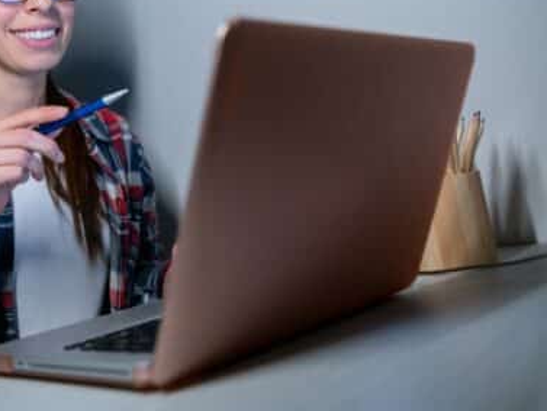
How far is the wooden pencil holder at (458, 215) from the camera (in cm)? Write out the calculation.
Endpoints: (450, 170), (450, 270)
Real size ~ 12.6 cm
Apparent size = 270 - 170 = 100 px
Focal length ~ 900 px
Distance = focal length * real size / apparent size = 900 * 12.6 / 100 = 113.4 cm
